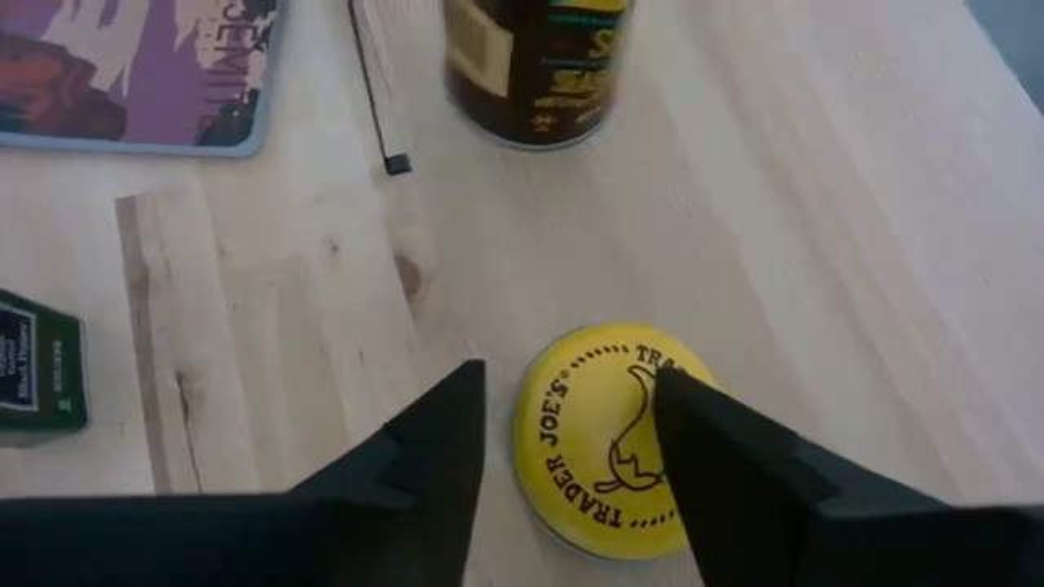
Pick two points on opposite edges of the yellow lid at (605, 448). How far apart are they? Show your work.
Actual size ≈ 5.1 cm
Edge pixels: (587, 551), (627, 325)
Size in pixels = √((627 − 587)² + (551 − 325)²) = 230 px
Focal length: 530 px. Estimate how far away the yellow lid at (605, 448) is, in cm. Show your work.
Distance from the camera = focal length × actual size ÷ size in pixels = 530 × 5.1 ÷ 230 = 11.8 cm
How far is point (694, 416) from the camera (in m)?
0.086
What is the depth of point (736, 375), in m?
0.281
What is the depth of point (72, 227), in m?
0.270
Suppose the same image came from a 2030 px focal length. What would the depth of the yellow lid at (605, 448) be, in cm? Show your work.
Distance from the camera = focal length × actual size ÷ size in pixels = 2030 × 5.1 ÷ 230 = 45.0 cm
